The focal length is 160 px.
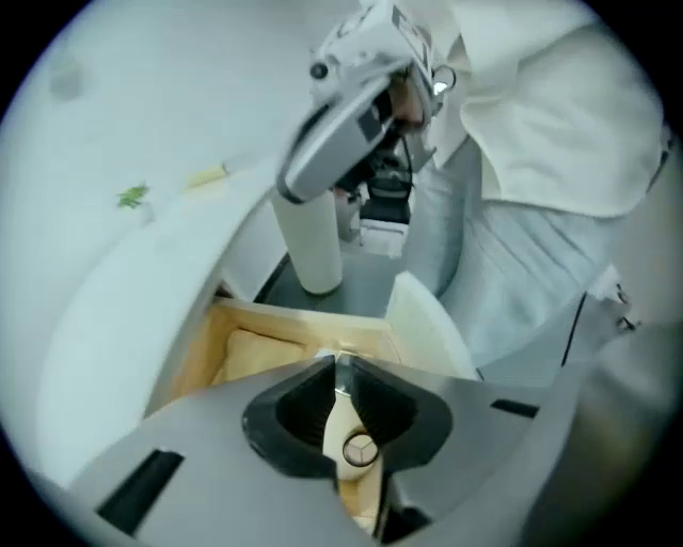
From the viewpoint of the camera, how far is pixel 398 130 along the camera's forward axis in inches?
4.24

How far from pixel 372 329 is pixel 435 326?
0.296 ft

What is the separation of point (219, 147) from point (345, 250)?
3.571ft

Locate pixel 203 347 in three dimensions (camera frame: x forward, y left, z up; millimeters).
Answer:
(198, 219, -114)

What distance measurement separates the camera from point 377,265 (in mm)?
1170

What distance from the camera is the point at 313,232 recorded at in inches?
27.25

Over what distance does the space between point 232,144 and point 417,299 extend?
926 millimetres

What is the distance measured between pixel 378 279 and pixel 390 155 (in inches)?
39.04

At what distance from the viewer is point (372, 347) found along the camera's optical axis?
0.226 metres

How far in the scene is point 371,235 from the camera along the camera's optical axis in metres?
1.463

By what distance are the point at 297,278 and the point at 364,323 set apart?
1.006 m

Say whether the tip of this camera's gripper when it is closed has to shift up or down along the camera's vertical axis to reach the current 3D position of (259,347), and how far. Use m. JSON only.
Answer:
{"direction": "down", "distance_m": 0.075}

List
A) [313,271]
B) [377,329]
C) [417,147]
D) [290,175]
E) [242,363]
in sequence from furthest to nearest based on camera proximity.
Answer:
1. [313,271]
2. [242,363]
3. [377,329]
4. [417,147]
5. [290,175]

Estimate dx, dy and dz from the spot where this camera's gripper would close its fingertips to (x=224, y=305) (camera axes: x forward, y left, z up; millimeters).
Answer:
(115, 195, 7)

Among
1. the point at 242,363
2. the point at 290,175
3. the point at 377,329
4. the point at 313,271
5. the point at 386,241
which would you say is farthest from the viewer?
the point at 386,241

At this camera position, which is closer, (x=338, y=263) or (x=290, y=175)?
(x=290, y=175)

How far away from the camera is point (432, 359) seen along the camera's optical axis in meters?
0.120

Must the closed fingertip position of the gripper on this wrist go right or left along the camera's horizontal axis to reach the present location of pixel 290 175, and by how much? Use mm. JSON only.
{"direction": "left", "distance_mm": 38}

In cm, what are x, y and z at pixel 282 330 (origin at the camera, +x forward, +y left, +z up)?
(24.1, 9.3, -8.7)

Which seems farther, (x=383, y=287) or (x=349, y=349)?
(x=383, y=287)

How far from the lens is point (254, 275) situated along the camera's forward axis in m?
0.994

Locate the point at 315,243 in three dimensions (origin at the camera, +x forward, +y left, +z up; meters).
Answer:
(0.735, 0.118, 0.155)

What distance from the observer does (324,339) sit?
23.7 centimetres

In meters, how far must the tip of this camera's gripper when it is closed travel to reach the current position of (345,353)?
0.160

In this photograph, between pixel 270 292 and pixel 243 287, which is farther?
pixel 270 292

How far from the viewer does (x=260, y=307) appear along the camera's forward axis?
21.8 centimetres

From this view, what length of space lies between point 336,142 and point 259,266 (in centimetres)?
109.5
